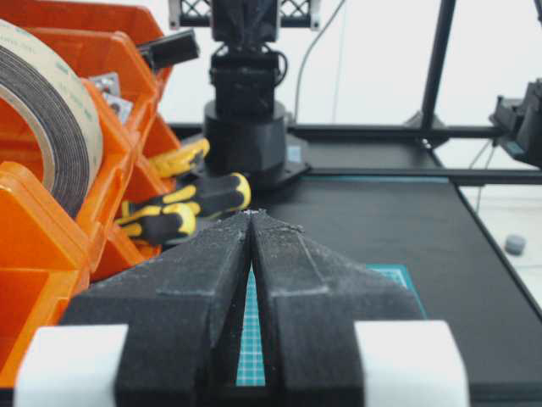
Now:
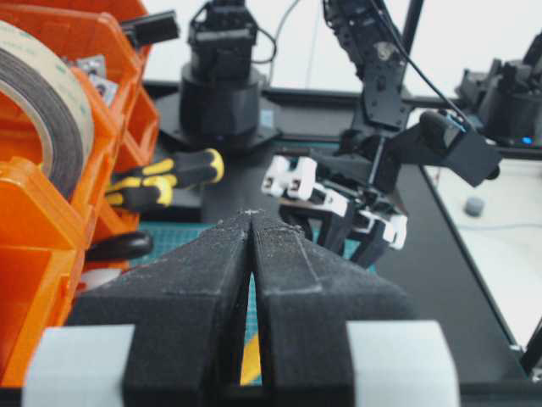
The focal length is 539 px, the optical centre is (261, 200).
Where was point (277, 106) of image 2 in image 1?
[304, 141]
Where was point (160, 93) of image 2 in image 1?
[184, 135]
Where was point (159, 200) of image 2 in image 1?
[181, 229]
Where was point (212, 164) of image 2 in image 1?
[238, 188]
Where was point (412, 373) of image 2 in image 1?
on the gripper
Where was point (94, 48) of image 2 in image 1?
[107, 66]
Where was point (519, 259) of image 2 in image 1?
out of view
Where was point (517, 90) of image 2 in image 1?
out of view
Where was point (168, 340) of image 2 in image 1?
on the gripper
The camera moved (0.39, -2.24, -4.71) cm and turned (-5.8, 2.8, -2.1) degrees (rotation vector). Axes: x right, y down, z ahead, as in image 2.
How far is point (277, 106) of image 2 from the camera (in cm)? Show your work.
Same point in image 1: (304, 141)
Lens distortion: small
Without the rotation = (304, 141) rotated by (5.8, -2.8, 2.1) degrees = (281, 86)
Disparity in y = 86 - 106 = -20 px
Pixels from centre = 86 - 200 = -114 px
Depth = (focal length * move down - pixels from centre * move ahead) / disparity = (539 * (-2.24) - (-114) * (-4.71)) / (-20) = (-1207.36 - 536.94) / (-20) = -1744.3 / (-20) = 87.2 cm
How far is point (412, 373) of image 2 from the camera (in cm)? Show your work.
Same point in image 1: it moves with the camera, so can't triangulate
Estimated depth: about 4.6 cm
